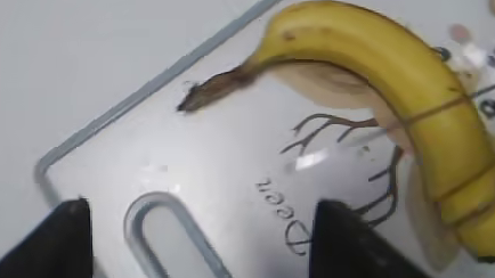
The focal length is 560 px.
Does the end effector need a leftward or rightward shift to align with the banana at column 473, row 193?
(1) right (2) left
1
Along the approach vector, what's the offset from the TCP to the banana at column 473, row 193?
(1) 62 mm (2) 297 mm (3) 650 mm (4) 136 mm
4
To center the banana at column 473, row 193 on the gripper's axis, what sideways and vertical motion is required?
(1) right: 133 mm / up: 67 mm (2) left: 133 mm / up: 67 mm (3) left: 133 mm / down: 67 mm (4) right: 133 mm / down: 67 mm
4
